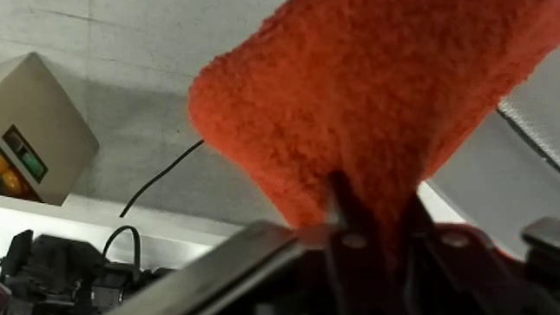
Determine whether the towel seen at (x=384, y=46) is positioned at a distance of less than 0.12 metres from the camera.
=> nope
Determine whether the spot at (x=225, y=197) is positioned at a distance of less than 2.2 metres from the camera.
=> yep
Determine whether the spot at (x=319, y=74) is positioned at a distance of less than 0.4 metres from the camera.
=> yep
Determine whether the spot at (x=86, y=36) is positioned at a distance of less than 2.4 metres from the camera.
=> yep
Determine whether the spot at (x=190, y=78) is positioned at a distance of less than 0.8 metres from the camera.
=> nope
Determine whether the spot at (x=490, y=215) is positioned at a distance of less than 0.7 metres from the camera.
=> yep
